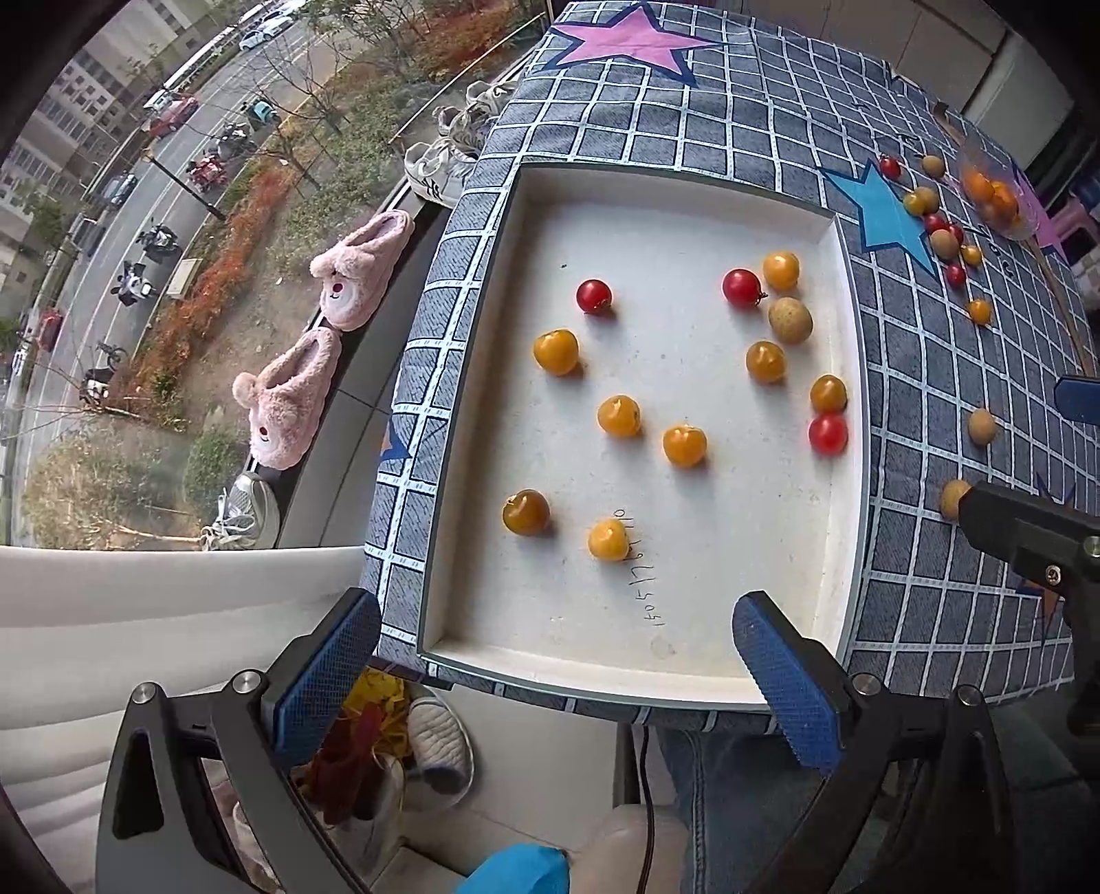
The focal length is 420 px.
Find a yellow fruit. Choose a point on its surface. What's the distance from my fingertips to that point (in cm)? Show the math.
Where the fingertips would meet: pixel (554, 580), depth ≈ 13.1 cm
Yellow fruit: pixel (620, 417), depth ≈ 20.5 cm
Ahead = object depth − fingertip depth = 20.5 − 13.1 = 7.4 cm
Right of the fingertips ≈ 3.2 cm
Down from the fingertips ≈ -6.0 cm
Straight-line distance = √(ahead² + right² + down²) = √(7.4² + 3.2² + (-6.0)²) = 10.0 cm
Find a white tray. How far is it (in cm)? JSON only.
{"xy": [773, 516], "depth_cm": 20.8}
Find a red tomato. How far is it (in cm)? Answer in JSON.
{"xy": [742, 290], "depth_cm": 21.1}
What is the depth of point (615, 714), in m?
0.202
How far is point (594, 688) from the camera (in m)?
0.184
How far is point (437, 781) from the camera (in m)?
0.680
